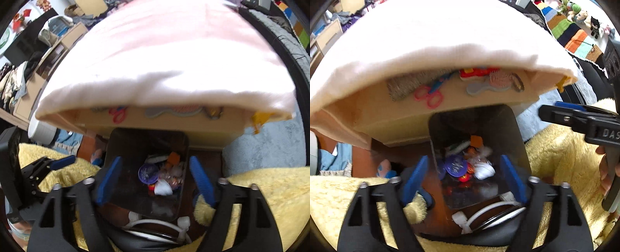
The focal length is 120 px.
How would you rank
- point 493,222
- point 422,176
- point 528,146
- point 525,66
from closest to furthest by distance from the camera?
point 422,176 → point 525,66 → point 493,222 → point 528,146

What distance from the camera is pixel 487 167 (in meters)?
0.41

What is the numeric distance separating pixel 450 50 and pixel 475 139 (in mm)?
357

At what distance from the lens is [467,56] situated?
0.361 ft

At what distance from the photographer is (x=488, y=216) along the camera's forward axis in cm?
32.1

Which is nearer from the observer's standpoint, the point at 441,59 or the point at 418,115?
the point at 441,59

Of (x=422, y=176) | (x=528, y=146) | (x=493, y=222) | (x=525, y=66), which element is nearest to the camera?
(x=422, y=176)

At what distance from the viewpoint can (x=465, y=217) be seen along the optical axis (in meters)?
0.33

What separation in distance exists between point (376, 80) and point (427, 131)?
0.864 ft

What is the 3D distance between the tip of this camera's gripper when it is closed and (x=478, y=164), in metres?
0.31

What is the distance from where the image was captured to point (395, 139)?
345 mm

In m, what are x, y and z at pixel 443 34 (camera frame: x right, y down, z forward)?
(-0.022, -0.091, 0.094)

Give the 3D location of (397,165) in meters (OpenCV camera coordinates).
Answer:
(-0.261, 0.155, 0.386)

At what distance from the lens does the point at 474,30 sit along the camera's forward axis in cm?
10.3

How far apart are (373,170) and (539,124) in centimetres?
82.2

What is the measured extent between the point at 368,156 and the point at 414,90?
0.39 metres

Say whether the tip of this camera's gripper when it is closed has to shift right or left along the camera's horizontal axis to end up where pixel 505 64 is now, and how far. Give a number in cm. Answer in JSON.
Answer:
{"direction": "right", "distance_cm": 4.9}

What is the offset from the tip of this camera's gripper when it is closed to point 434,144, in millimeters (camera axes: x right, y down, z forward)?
(-58, 2, 88)

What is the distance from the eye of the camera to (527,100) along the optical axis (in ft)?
0.97

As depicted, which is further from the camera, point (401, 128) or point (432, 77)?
point (401, 128)

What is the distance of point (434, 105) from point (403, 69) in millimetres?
143

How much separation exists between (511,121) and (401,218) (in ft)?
0.89

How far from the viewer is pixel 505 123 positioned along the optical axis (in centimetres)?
27.0

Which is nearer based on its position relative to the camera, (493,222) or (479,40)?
(479,40)

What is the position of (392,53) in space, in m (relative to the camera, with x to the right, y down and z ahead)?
(-0.071, -0.068, 0.084)

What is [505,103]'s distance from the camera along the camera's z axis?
28.2cm

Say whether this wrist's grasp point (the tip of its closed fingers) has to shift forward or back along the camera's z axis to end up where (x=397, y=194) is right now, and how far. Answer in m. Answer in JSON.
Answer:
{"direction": "back", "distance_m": 0.071}
